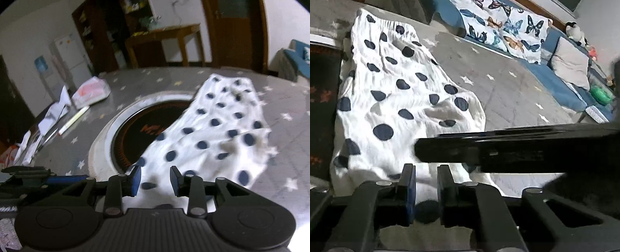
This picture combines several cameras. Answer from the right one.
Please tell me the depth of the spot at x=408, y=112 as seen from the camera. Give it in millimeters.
339mm

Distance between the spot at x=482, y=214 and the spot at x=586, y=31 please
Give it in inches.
157.5in

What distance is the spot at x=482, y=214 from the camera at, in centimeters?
8.4cm

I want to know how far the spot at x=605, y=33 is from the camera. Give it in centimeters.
328.5cm

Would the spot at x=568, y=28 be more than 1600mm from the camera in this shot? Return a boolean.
True

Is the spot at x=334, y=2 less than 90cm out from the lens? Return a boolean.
True

